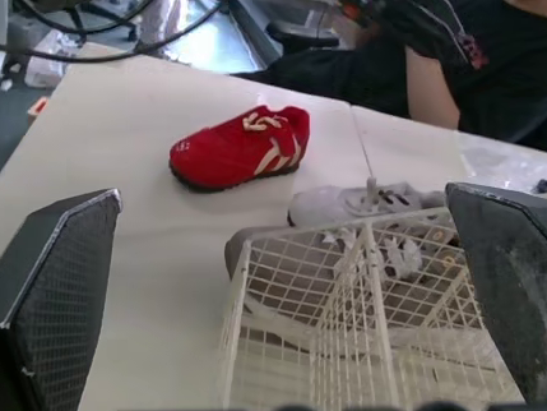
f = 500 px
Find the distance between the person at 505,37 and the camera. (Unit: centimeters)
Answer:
92.2 centimeters
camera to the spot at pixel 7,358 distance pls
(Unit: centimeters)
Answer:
6.0 centimeters
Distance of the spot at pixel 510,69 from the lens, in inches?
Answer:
35.8 inches
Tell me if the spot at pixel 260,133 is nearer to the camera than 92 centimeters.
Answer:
Yes
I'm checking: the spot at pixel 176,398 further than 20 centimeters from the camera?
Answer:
Yes
